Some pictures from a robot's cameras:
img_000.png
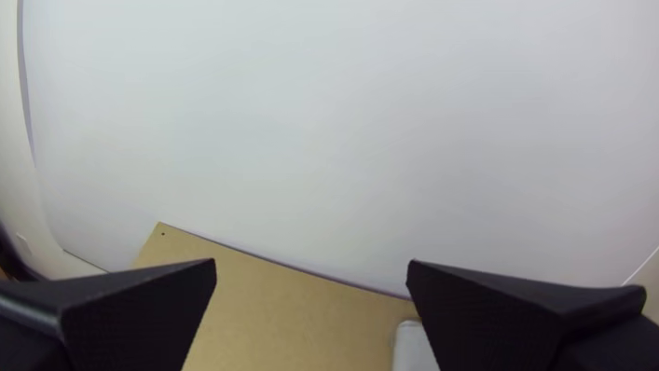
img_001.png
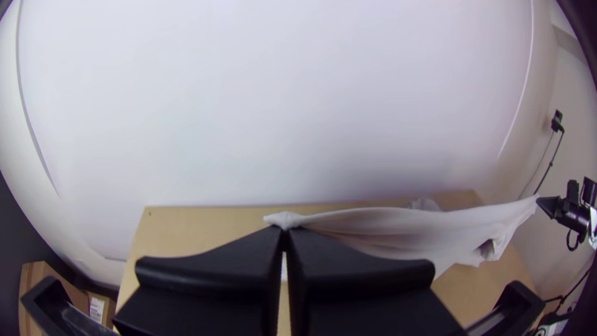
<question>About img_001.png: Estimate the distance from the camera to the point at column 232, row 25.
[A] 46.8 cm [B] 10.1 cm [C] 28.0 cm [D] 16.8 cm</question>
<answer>C</answer>
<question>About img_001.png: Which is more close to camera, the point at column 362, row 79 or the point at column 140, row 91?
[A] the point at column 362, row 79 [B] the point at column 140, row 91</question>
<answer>B</answer>
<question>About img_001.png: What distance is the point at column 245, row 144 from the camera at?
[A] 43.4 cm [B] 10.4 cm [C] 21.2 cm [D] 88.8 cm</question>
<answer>A</answer>
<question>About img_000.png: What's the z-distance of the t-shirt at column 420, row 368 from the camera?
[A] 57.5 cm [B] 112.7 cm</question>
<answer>A</answer>
